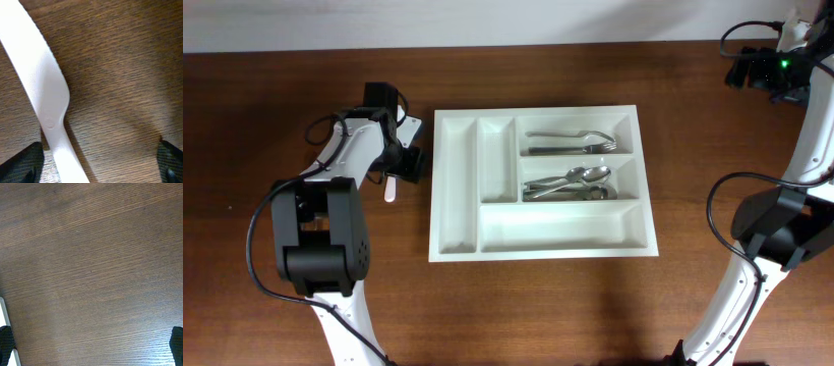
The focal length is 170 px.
Operator: aligned with the knife seen at (x=40, y=81) within 3 cm?
Robot: No
Operator: How far forward of the tool tip is the knife seen at (x=40, y=81), along the tool axis? Use centimeters. Leave out the unit.
Robot: 1.1
